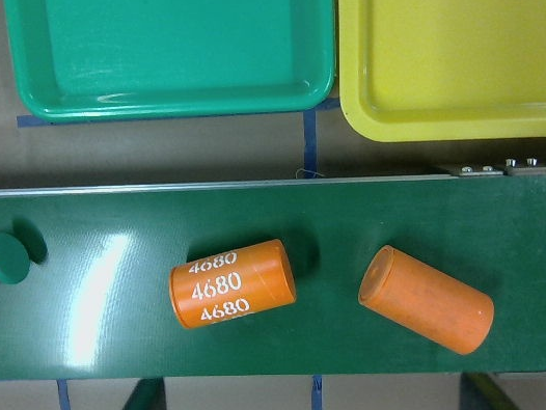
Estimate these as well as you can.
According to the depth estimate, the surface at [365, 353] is 0.369m from the camera.
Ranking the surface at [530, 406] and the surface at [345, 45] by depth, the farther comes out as the surface at [530, 406].
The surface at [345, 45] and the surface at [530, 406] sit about 0.370m from each other.
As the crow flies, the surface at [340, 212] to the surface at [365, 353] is 0.113m.
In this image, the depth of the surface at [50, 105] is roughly 0.392m.
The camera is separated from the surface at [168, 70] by 0.399m.
